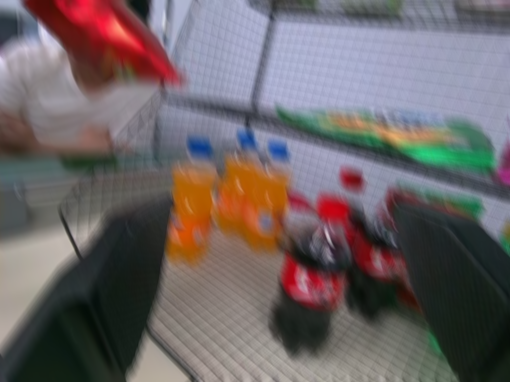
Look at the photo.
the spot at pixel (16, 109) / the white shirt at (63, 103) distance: 12.0 cm
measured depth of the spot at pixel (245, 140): 46.8 cm
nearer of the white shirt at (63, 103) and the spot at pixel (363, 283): The spot at pixel (363, 283)
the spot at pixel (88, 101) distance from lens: 87.8 cm
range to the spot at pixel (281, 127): 28.5 cm
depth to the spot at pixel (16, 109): 83.4 cm
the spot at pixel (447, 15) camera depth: 34.6 cm
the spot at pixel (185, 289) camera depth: 36.7 cm
